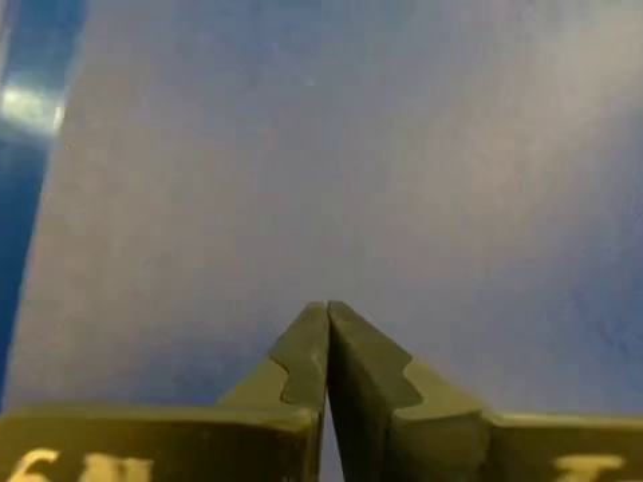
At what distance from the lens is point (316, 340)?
0.081 metres

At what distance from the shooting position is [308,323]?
90 mm

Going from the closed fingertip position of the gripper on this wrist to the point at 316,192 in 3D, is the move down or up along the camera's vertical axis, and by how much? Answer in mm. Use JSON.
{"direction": "up", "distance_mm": 37}

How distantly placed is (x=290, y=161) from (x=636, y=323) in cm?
16.1

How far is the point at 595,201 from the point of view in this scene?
0.672ft

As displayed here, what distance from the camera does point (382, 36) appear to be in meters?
0.185

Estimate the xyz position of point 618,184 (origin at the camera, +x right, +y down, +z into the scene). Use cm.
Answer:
(13.8, -2.6, 21.4)

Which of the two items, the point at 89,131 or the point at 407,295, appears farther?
the point at 407,295

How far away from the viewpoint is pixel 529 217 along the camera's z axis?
18.7 cm

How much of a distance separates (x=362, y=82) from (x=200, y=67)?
0.064 meters

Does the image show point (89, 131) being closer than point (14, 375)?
No

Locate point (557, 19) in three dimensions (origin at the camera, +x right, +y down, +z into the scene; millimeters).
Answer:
(121, -115, 235)

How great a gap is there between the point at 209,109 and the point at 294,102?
0.032 metres

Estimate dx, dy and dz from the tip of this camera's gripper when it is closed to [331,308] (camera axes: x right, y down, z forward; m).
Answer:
(0.002, -0.005, -0.009)

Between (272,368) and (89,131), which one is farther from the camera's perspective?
(89,131)

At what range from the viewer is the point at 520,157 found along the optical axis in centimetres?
19.5

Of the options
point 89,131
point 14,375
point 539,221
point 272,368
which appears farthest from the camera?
point 539,221

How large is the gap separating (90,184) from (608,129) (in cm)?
23.4

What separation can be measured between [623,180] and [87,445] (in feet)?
0.811

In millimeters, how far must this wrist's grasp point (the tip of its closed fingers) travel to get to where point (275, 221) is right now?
46

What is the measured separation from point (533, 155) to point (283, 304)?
13.4 centimetres

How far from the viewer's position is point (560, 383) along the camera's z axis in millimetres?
168

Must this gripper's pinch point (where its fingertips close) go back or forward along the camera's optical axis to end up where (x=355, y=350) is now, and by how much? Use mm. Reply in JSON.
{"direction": "back", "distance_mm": 32}

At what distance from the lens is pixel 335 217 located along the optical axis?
0.500ft

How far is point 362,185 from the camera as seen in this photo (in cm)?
16.0

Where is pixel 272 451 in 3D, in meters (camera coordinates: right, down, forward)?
(-0.004, 0.018, 0.036)

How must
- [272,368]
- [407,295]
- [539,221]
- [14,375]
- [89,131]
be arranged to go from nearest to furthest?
[272,368] < [14,375] < [89,131] < [407,295] < [539,221]
